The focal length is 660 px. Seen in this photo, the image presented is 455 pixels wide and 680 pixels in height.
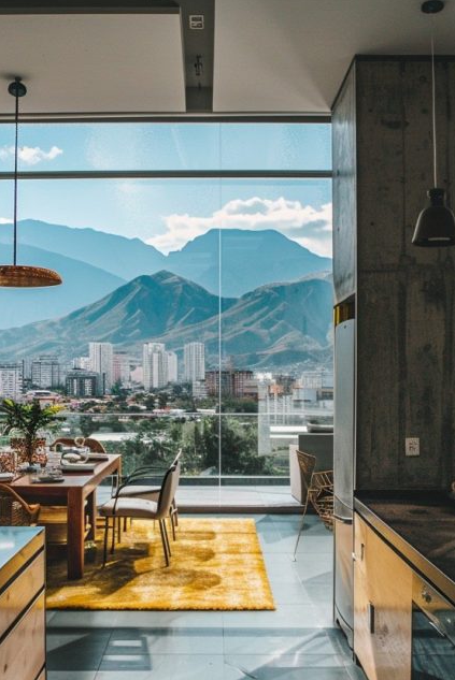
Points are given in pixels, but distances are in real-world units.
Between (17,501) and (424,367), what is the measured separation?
258cm

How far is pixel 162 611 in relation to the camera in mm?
3987

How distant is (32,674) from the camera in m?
2.17

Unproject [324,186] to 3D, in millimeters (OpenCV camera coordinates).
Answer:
(1005, -1595, 6960)

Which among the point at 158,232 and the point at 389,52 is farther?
the point at 158,232

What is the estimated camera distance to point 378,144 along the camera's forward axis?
11.6 ft

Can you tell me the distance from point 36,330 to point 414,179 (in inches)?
195

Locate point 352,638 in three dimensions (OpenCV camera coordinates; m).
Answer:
(0.65, 1.55, 3.35)

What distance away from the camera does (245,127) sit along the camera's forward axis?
6932 millimetres

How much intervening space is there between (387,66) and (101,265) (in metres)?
4.46

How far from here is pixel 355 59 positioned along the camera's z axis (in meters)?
3.67

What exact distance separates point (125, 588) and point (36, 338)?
366 centimetres

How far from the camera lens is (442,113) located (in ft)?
11.7

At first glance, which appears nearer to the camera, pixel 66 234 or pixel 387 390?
pixel 387 390

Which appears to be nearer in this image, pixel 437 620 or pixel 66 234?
pixel 437 620

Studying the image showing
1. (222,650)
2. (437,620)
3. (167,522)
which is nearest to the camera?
(437,620)

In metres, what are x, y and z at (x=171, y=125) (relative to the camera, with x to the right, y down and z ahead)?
(-0.58, -2.19, 6.83)

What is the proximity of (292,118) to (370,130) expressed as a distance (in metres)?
2.21

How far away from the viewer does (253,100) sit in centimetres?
451

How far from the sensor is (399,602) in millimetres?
2414

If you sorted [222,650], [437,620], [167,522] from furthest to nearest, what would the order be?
[167,522], [222,650], [437,620]

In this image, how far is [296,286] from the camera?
7.32 metres

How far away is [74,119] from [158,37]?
1.97 metres
